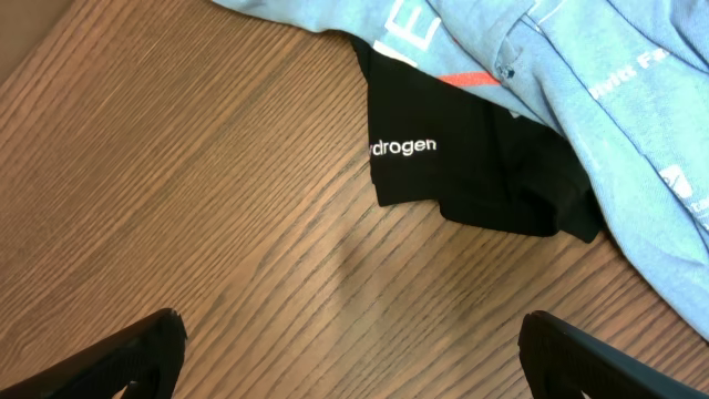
the black garment at pixel x=476, y=166 physical width ... 7 cm
the black garment at pixel x=476, y=166 longest dimension ... 15 cm
